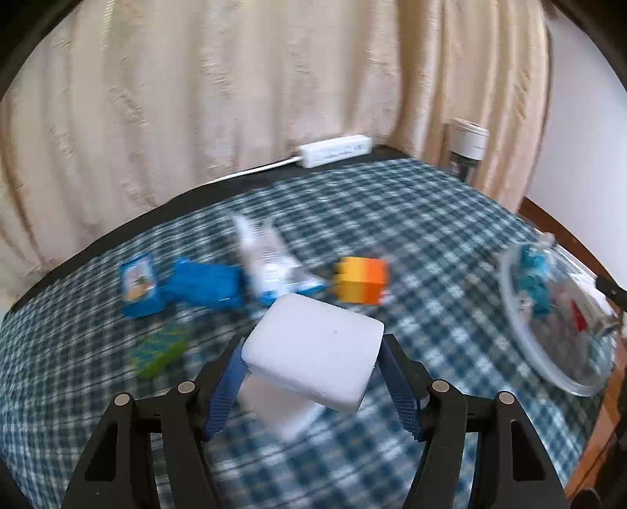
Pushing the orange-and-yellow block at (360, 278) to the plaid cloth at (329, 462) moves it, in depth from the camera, closer
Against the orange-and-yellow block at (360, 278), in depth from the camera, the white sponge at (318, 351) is closer.
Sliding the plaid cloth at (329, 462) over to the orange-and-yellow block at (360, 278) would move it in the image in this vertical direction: up.
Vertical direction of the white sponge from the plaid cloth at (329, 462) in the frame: up
